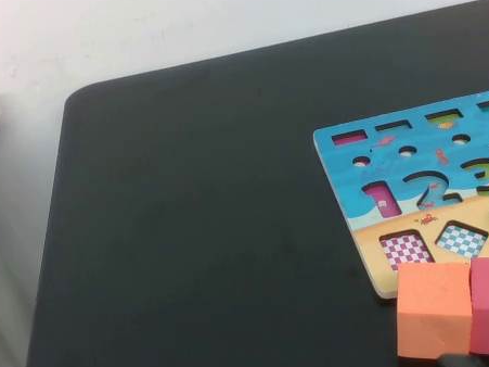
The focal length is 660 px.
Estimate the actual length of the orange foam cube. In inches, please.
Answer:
~2 inches
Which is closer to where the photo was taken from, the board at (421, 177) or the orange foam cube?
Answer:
the orange foam cube
